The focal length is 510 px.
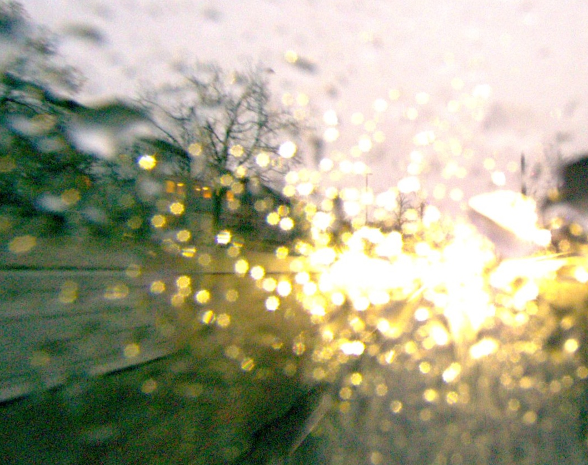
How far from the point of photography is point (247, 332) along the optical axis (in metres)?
6.78

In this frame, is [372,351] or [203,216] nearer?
[203,216]

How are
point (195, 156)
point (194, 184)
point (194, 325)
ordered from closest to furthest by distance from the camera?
point (194, 325), point (194, 184), point (195, 156)

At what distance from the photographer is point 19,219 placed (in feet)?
54.8

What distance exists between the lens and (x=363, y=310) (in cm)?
1339

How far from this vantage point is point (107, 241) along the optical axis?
21120 mm

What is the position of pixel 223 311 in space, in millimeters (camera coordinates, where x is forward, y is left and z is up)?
(6310, 721, -903)

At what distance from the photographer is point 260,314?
7.23 meters

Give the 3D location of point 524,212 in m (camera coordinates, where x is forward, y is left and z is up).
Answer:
(30.99, -15.05, 1.37)

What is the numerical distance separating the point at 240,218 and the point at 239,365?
6.12 feet

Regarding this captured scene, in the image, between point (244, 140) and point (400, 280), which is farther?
point (244, 140)

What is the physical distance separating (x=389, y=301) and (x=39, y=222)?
1104 centimetres

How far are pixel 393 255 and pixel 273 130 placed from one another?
74.2 ft

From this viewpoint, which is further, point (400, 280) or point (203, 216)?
point (400, 280)

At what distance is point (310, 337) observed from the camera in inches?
364

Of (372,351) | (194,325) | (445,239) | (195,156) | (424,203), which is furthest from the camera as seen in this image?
(445,239)

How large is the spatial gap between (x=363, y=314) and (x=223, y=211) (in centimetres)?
701

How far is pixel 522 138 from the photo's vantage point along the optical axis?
103 feet

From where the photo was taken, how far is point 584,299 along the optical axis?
25.4ft

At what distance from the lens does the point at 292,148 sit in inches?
1567

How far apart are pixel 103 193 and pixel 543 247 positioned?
155 ft

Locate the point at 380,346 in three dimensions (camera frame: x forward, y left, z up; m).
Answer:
(8.57, -1.46, -1.93)

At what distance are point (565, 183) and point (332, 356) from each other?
15.4 metres
